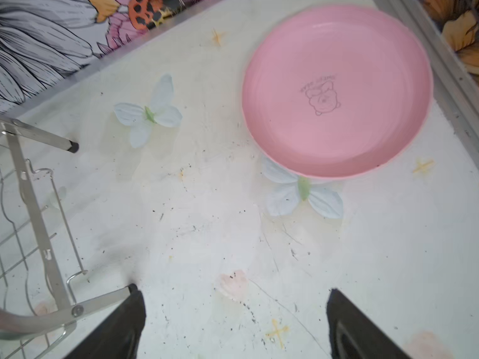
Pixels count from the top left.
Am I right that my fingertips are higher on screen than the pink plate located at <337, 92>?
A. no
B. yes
A
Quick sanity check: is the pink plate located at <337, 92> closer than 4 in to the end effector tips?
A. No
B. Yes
A
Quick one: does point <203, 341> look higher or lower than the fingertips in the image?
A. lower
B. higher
A
